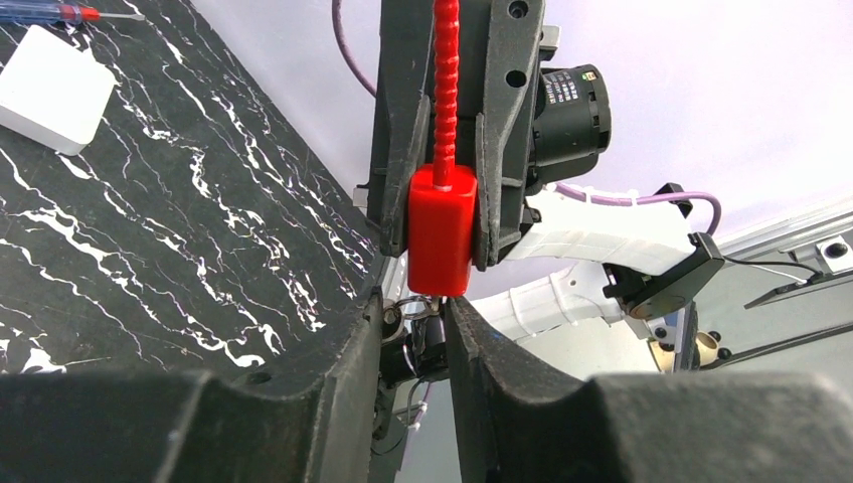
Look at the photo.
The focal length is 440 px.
What's the lateral misalignment of the white block at pixel (x=57, y=85) relative to the jaws? Measured sideways from the fingers, the position of the white block at pixel (x=57, y=85) is 312 millimeters left.
How far is it, along the gripper's heading, from the fingertips to the white block at pixel (x=57, y=85)? Only counting the approach direction, the white block at pixel (x=57, y=85) is forward of the fingertip plane by 265 millimeters.
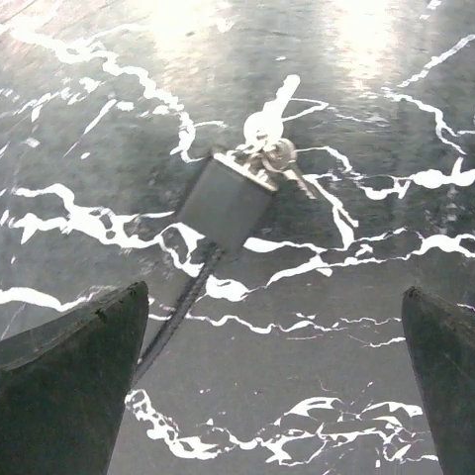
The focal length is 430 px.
What's the lateral misalignment of the black lock at pixel (x=231, y=192) relative to the jaws? Measured sideways from the fingers, the position of the black lock at pixel (x=231, y=192) is 20 millimeters left.
How far is it, along the gripper's heading, from the fingertips to the black lock at pixel (x=231, y=192)? Only counting the approach direction, the black lock at pixel (x=231, y=192) is forward of the fingertip plane by 59 millimeters.
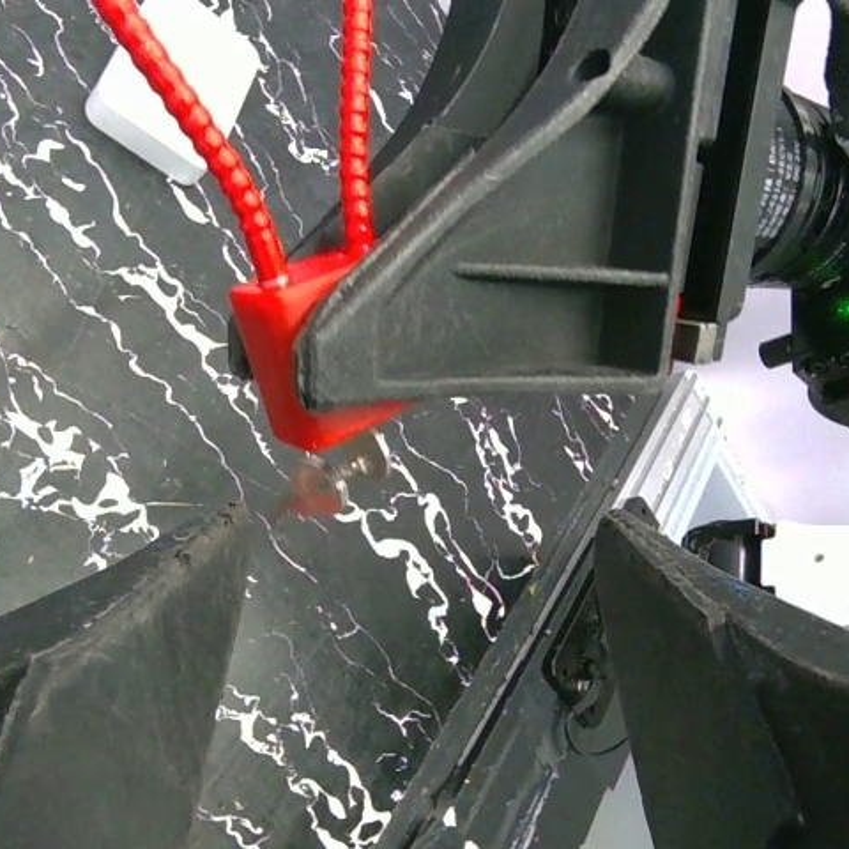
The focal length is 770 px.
What's the lateral misalignment of the white block at pixel (x=211, y=52) relative to the jaws? Measured sideways from the fingers, the position of the white block at pixel (x=211, y=52) is 125 millimeters left.
How far is it, along the gripper's heading, from the fingertips to the white block at pixel (x=211, y=52)? Only counting the approach direction, the white block at pixel (x=211, y=52) is forward of the fingertip plane by 370 millimeters.
